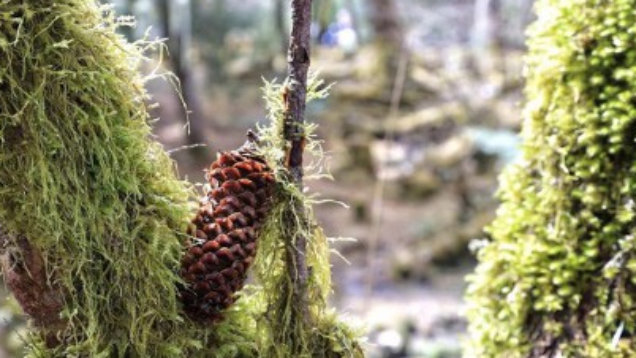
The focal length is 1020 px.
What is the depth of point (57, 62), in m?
0.422
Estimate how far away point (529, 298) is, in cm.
54.6
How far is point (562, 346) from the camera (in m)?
0.523
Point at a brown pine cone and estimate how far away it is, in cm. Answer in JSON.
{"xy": [225, 232], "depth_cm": 44.8}
